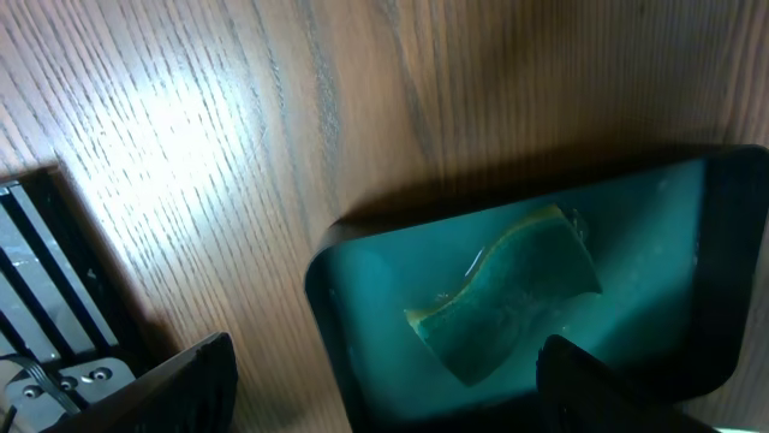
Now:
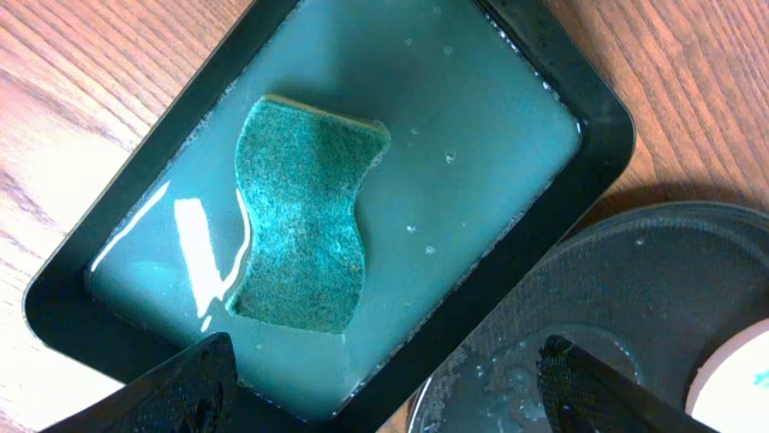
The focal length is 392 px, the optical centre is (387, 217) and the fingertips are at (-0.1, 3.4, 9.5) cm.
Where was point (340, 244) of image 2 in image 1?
[518, 330]
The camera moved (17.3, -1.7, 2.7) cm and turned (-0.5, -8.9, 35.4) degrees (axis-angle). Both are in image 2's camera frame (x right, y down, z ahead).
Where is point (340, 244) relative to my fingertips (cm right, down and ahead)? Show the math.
Match in image 1: (518, 330)
Lens distortion: small
With the camera's turn undone = (518, 330) rotated by (0.5, 8.9, -35.4) degrees = (631, 212)
Disparity in x = 631 − 340 = 291 px
Pixels from centre = 631 − 387 = 244 px
Depth = (focal length × move right − pixels from centre × move ahead) / disparity = (392 × 17.3 − 244 × 2.7) / 291 = (6781.6 − 658.8) / 291 = 6122.8 / 291 = 21.0 cm
Right of the camera = (x − centre x) × depth / focal length = (340 − 387) × 21.0 / 392 = -2.5 cm
Down from the camera = (y − centre y) × depth / focal length = (244 − 217) × 21.0 / 392 = 1.4 cm
From the fingertips = (right, down, depth) − fingertips = (-2.5, 1.4, 21.0) − (-0.1, 3.4, 9.5) = (-2.4, -2.0, 11.5) cm
If I closed now, would that point be between the fingertips? no
